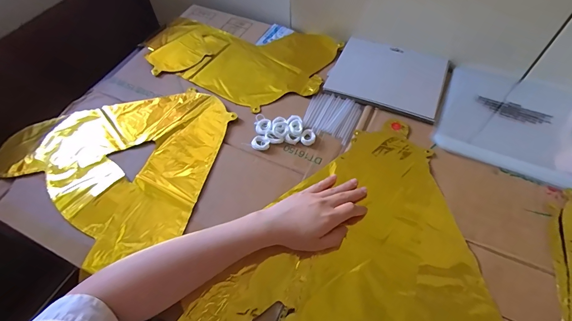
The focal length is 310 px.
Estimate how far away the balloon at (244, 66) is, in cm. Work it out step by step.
Edge pixels: (145, 58), (322, 79)
Actual size ≈ 35.2 cm
Size in the image = √((322 − 145)² + (79 − 58)²) = 178 px
Depth = focal length × actual size / size in the image = 310 × 35.2 / 178 = 61.3 cm
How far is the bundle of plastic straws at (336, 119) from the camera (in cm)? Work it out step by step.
Edge pixels: (307, 106), (355, 126)
Actual size ≈ 8.7 cm
Size in the image = √((355 − 307)² + (126 − 106)²) = 52 px
Depth = focal length × actual size / size in the image = 310 × 8.7 / 52 = 51.9 cm
